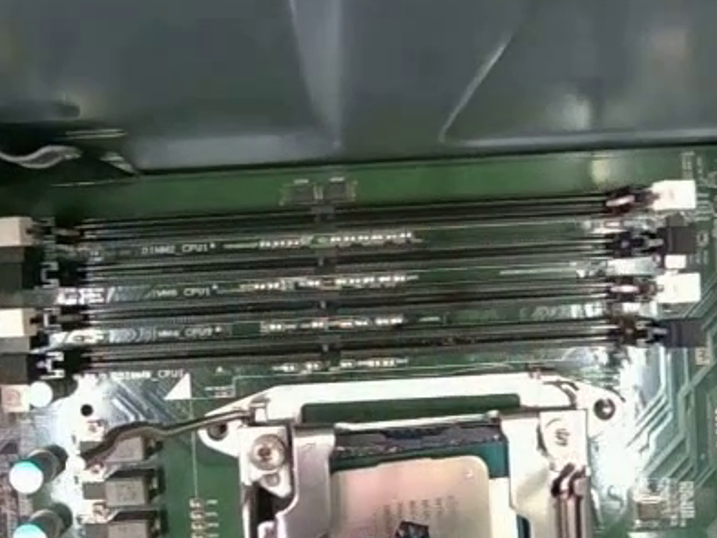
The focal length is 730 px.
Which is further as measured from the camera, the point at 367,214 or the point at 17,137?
the point at 367,214

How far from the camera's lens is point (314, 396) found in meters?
0.176

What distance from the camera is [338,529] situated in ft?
0.554

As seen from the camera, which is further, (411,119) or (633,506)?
(633,506)

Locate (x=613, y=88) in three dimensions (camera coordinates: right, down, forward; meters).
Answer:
(0.045, -0.032, 0.130)

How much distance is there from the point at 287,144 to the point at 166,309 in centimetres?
5.0

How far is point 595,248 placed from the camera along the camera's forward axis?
0.176 m

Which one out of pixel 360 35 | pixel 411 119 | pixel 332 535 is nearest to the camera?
pixel 360 35

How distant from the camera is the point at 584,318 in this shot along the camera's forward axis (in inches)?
6.96

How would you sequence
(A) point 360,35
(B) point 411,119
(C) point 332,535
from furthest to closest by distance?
1. (C) point 332,535
2. (B) point 411,119
3. (A) point 360,35

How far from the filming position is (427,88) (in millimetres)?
125

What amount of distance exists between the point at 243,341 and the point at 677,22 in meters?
0.118

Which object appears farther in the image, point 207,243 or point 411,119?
point 207,243

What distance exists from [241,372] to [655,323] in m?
0.098

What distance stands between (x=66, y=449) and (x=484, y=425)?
0.338 ft

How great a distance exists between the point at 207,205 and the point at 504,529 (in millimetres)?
106

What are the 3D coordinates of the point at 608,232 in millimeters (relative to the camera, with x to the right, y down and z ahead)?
(60, -9, 175)

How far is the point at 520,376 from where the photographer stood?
17.7 centimetres

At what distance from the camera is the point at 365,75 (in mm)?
116

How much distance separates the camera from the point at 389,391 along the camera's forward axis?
17.6 centimetres

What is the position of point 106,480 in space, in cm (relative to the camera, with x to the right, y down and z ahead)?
(-6.0, 5.1, 17.0)

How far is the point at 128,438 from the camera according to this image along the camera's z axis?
17.0cm
